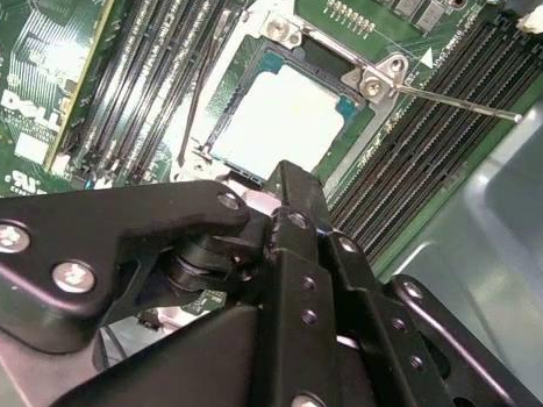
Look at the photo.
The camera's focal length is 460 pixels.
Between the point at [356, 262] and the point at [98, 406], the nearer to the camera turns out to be the point at [98, 406].
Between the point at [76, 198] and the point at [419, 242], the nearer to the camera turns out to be the point at [76, 198].
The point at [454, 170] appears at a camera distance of 21.7 centimeters.
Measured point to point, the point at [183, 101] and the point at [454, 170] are 12.9 centimeters apart.
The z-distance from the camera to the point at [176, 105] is 20.3 centimeters.
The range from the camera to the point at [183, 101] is 20.2 centimeters.
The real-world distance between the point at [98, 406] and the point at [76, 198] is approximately 4.1 centimeters.
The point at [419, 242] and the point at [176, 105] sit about 13.8 centimeters from each other.
